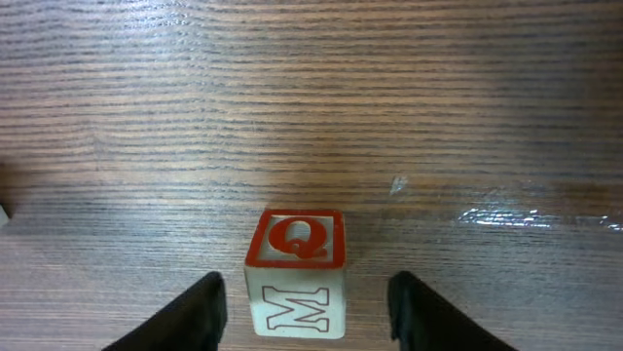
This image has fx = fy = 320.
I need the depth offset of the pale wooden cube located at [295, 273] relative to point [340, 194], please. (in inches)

-0.9 inches

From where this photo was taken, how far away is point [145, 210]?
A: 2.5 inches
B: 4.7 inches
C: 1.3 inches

B

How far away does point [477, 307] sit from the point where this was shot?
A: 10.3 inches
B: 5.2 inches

B

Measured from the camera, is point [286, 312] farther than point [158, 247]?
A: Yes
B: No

B

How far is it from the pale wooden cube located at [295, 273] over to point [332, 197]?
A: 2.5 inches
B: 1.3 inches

B

